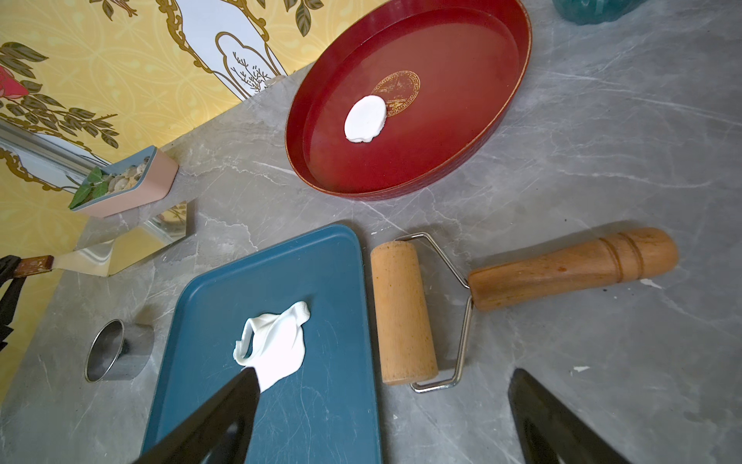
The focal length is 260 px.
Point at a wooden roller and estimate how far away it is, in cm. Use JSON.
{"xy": [400, 314], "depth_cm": 18.7}
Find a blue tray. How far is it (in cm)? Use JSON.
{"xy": [321, 401], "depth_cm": 22.1}
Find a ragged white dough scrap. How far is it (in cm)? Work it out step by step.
Pixel: (277, 345)
Edges: (240, 365), (301, 326)
Span in the image = √((301 - 240)² + (365 - 326)²) = 72 px
Actual span ≈ 7.5 cm
Distance from the camera = focal length × actual span / span in the image = 260 × 7.5 / 72 = 27.1 cm
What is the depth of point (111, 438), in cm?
31.7
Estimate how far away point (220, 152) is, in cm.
47.3
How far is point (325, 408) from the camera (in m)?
0.217
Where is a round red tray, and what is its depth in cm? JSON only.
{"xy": [441, 132], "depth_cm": 27.7}
